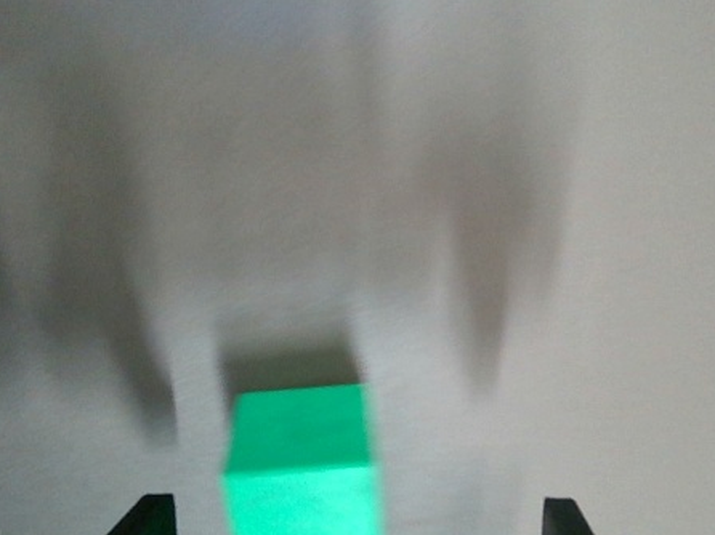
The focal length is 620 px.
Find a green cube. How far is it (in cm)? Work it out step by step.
Position in the image: (302, 471)
Endpoints: (225, 493), (377, 478)
Apparent span = sqrt((377 - 225)^2 + (493 - 478)^2) = 153 px
Physical span ≈ 3.3 cm
Depth = focal length * physical span / apparent span = 620 * 3.3 / 153 = 13.4 cm
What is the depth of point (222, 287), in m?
0.157
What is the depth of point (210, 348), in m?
0.161
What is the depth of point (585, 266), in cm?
17.1
